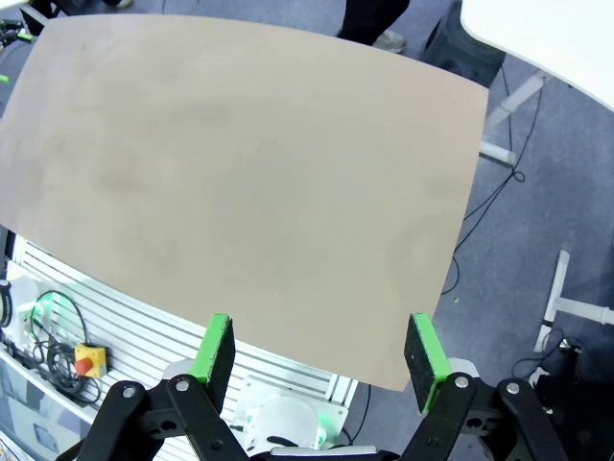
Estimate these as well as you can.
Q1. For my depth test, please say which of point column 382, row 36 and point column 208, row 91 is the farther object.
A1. point column 382, row 36

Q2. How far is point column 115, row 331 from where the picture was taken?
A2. 0.761 meters

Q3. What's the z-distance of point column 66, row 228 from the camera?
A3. 0.632 meters

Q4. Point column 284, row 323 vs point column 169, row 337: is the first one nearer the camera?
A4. yes

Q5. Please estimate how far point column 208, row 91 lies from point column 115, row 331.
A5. 0.613 meters

